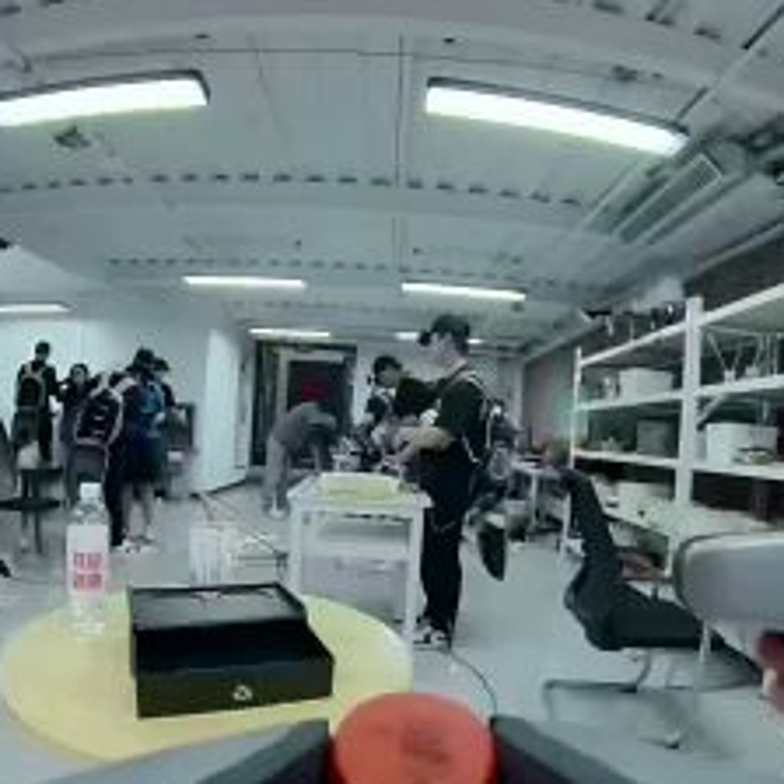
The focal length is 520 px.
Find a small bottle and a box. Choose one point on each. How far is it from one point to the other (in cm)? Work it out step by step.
Small bottle: pixel (89, 526), depth ≈ 71.5 cm
Box: pixel (208, 645), depth ≈ 66.2 cm
Difference across the image ≈ 25.8 cm
Depth difference = 71.5 - 66.2 = 5.3 cm
Total distance = √(difference across the image² + depth difference²) = √(25.8² + 5.3²) = 26.3 cm
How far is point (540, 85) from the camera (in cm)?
232.2
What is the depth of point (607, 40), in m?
1.743
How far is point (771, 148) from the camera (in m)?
2.318
